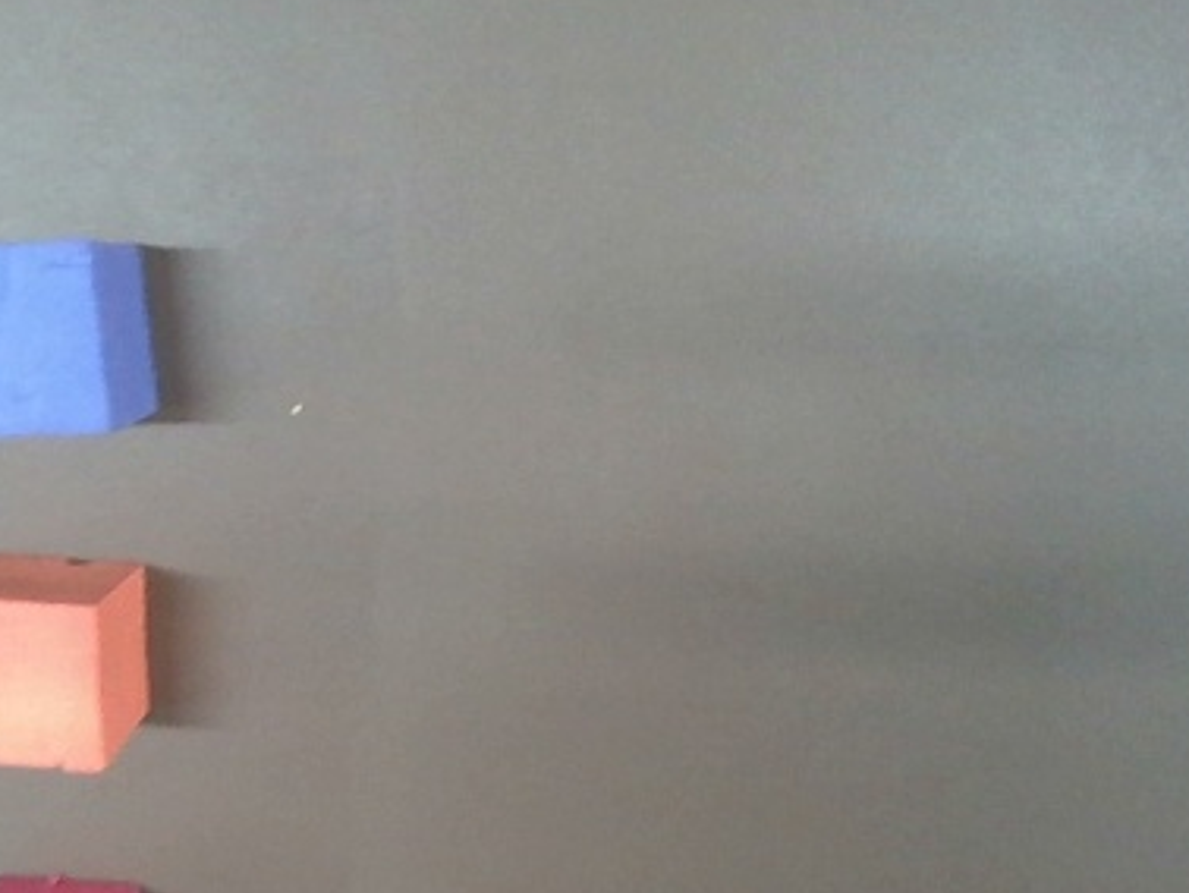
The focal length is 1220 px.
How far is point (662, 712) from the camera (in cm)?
46.7
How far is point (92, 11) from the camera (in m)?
0.40
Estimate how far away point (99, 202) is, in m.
0.42
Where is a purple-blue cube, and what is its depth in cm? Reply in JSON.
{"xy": [29, 334], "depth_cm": 37.8}
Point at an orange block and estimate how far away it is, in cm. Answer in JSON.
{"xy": [36, 677], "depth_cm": 41.1}
